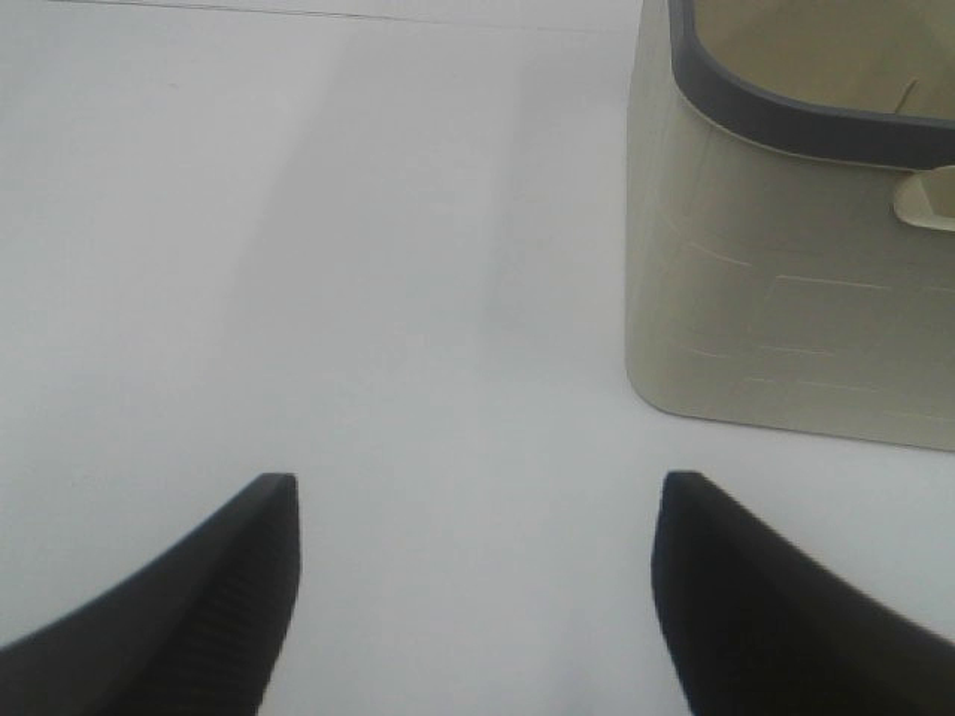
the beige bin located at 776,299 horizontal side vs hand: Right
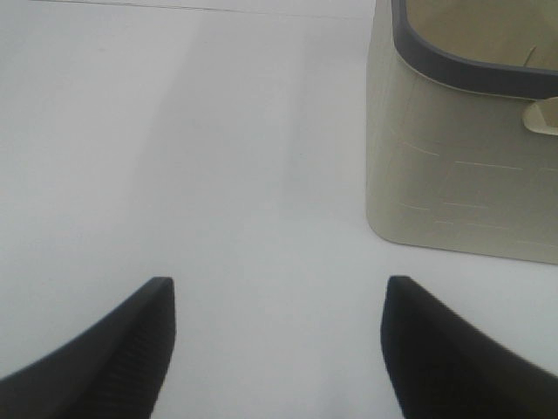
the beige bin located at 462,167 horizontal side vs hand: Right
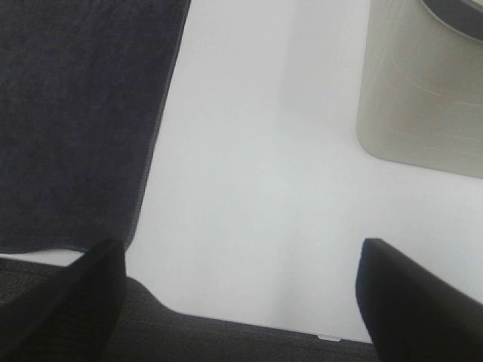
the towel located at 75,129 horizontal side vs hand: Left
